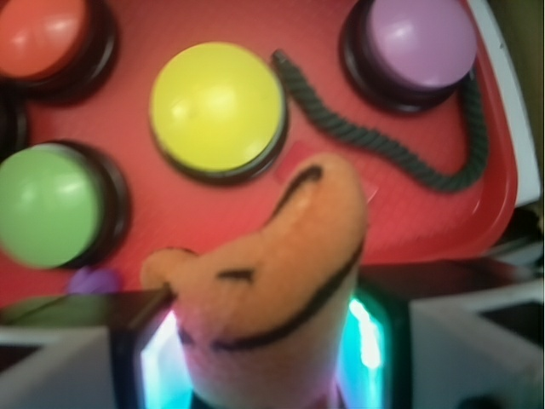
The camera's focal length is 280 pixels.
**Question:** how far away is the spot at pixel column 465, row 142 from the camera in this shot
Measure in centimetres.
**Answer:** It's about 18.8 centimetres away.

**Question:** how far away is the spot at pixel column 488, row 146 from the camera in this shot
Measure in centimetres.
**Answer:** It's about 17.7 centimetres away.

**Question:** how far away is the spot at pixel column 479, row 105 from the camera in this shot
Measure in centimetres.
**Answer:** It's about 17.5 centimetres away.

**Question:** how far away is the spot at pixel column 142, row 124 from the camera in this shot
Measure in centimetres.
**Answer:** It's about 18.2 centimetres away.

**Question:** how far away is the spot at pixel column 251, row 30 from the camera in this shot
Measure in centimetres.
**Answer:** It's about 18.0 centimetres away.

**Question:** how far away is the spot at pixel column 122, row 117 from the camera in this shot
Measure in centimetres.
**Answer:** It's about 18.1 centimetres away.

